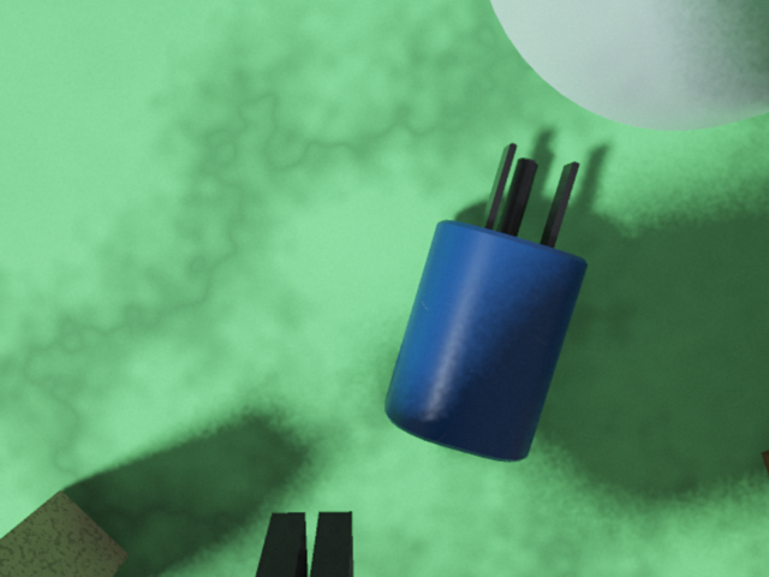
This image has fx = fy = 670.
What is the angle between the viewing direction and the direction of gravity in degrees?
5
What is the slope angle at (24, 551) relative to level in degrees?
90
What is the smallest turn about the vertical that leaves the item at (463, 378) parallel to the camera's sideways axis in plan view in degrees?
74
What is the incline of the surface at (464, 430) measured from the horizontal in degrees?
0
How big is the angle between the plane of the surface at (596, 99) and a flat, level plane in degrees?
89
